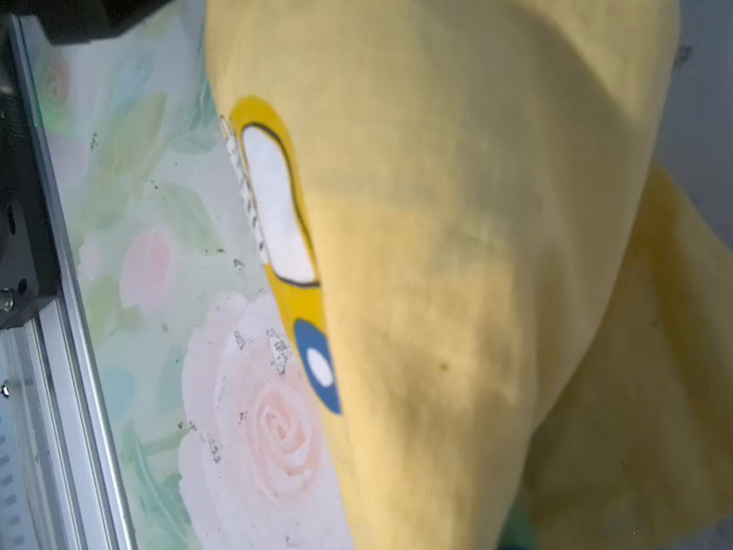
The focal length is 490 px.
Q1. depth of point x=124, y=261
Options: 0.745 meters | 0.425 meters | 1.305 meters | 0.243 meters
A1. 0.243 meters

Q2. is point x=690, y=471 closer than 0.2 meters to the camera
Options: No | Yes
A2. Yes

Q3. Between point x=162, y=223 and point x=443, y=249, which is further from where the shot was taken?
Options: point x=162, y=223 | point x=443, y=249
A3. point x=162, y=223

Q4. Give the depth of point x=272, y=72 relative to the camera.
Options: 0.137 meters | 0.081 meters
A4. 0.081 meters

